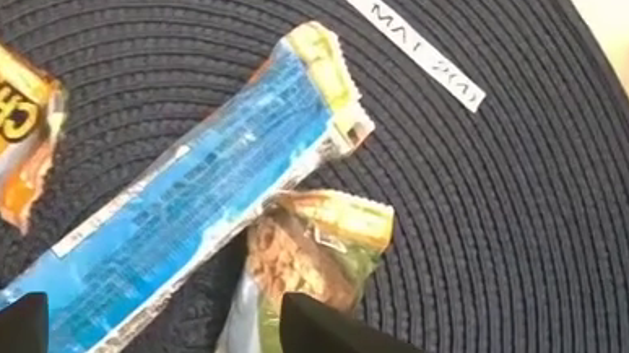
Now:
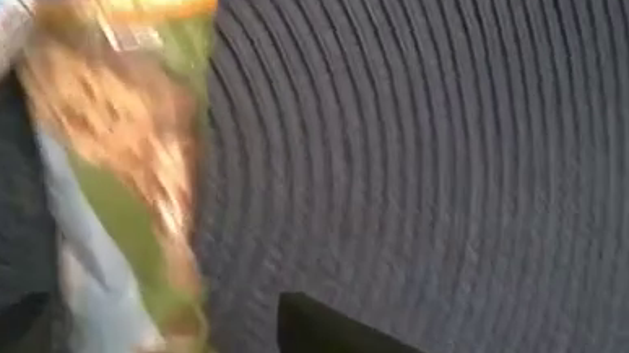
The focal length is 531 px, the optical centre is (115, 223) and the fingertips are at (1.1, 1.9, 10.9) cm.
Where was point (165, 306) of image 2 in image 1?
out of view
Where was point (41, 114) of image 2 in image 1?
[252, 264]
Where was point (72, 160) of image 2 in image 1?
[260, 297]
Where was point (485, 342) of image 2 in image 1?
out of view
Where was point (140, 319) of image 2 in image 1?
out of view
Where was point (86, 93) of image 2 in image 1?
[289, 263]
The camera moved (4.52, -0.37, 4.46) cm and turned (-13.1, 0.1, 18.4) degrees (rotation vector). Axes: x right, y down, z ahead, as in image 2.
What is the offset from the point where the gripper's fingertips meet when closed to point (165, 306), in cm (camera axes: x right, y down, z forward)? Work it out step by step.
Match in image 1: out of view, so can't triangulate
Estimated depth ≈ 10.1 cm
Right of the camera = (x - centre x) · depth / focal length = (165 - 115) · 10.1 / 531 = 1.0 cm
Down from the camera = (y - centre y) · depth / focal length = (306 - 223) · 10.1 / 531 = 1.6 cm
From the fingertips = (right, down, depth) - fingertips = (1.0, 1.6, 10.1) - (1.1, 1.9, 10.9) = (-0.1, -0.3, -0.8) cm
Would the fingertips close on that exact spot? yes
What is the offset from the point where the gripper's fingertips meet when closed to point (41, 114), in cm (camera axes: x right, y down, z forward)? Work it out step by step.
Match in image 1: (252, 264)
Lens distortion: small
With the camera's turn undone = (252, 264) rotated by (13.1, -0.1, -18.4) degrees = (240, 98)
Disparity in x = 240 - 41 = 199 px
Pixels from centre = 240 - 115 = 125 px
Depth = (focal length · move right - pixels from centre · move ahead) / disparity = (531 · 4.52 - 125 · 4.46) / 199 = (2400.12 - 557.5) / 199 = 1842.62 / 199 = 9.3 cm
Right of the camera = (x - centre x) · depth / focal length = (41 - 115) · 9.3 / 531 = -1.3 cm
Down from the camera = (y - centre y) · depth / focal length = (114 - 223) · 9.3 / 531 = -1.9 cm
From the fingertips = (right, down, depth) - fingertips = (-1.3, -1.9, 9.3) - (1.1, 1.9, 10.9) = (-2.4, -3.8, -1.6) cm
Would the fingertips close on that exact spot? no
